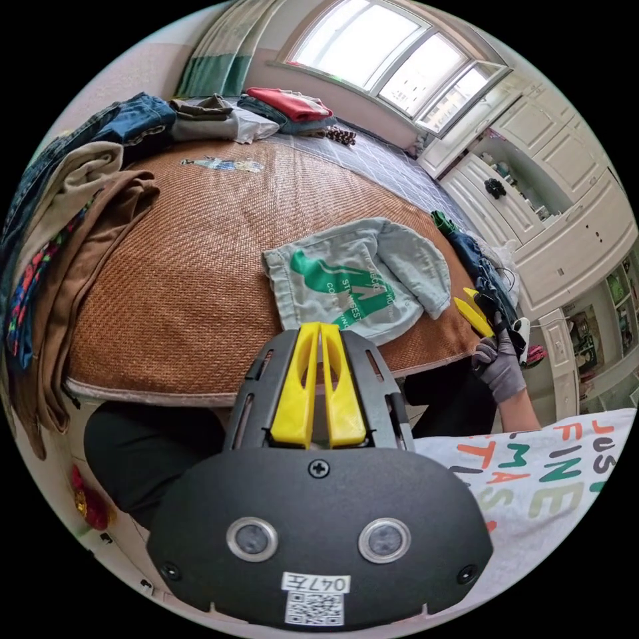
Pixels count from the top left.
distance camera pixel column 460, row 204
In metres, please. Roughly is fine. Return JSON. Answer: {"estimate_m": 1.34}
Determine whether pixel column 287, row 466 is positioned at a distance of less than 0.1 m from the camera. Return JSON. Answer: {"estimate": true}
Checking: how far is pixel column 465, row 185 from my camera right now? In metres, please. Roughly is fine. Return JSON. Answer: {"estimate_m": 1.24}
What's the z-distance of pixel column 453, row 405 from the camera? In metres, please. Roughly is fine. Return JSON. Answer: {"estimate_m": 0.44}
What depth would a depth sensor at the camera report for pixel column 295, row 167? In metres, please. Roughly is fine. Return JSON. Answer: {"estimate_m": 0.44}
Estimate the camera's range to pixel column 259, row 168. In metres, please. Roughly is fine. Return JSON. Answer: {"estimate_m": 0.37}
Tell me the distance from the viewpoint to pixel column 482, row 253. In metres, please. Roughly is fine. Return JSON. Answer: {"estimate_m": 0.85}
